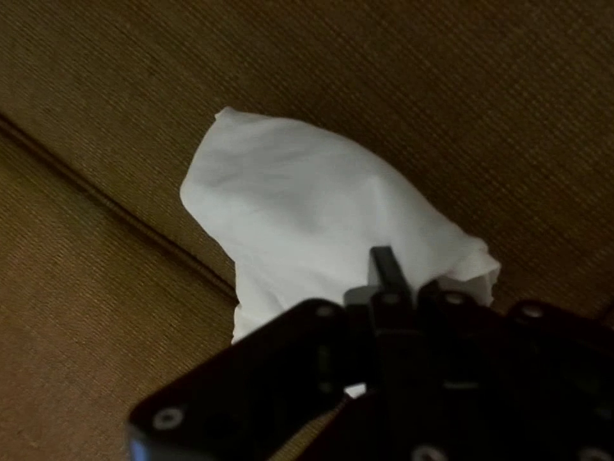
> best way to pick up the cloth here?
Pinch a raised fold or loose edge and lift slowly, without catching the upholstery underneath.
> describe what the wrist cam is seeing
A crumpled white cloth is lying on brown ribbed upholstery, across a seam that looks like a gap between cushions. The black gripper comes in from the bottom and covers part of the cloth. The lighting is fairly dim.
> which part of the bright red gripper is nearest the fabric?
The gripper is black, not red.
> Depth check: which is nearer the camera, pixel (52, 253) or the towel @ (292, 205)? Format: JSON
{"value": "towel @ (292, 205)"}
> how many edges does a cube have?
12
